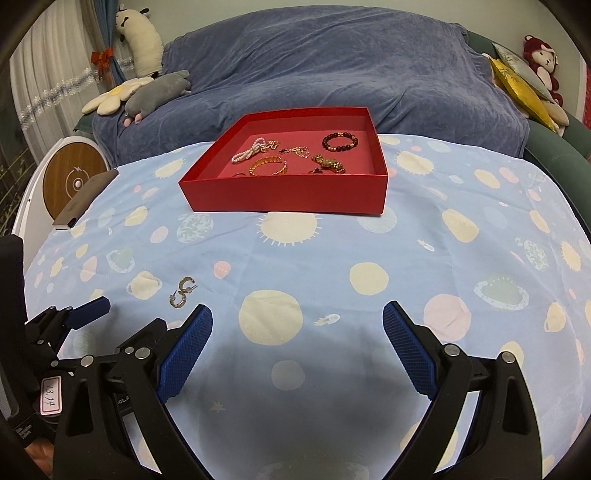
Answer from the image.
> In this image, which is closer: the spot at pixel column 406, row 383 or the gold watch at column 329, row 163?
The spot at pixel column 406, row 383
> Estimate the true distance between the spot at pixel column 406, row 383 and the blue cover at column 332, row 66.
47.4 inches
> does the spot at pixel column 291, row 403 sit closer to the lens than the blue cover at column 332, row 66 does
Yes
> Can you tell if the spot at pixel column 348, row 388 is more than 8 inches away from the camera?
No
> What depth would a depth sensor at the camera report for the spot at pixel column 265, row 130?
16.4 inches
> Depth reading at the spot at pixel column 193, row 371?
5.7 inches
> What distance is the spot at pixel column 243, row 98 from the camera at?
29.8 inches
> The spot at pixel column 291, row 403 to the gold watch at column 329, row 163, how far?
10.9 inches
